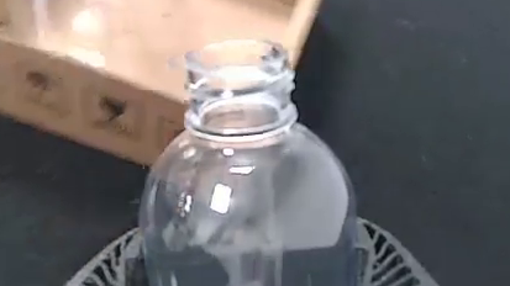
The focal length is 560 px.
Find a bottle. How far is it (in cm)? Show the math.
Location: (247, 217)
Endpoints: (145, 242), (355, 242)
Apparent span = 355 - 145 = 210 px
Physical span ~ 4.1 cm
Depth = focal length * physical span / apparent span = 560 * 4.1 / 210 = 10.9 cm
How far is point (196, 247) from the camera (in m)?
0.102
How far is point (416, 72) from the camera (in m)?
0.311
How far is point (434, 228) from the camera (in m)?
0.247
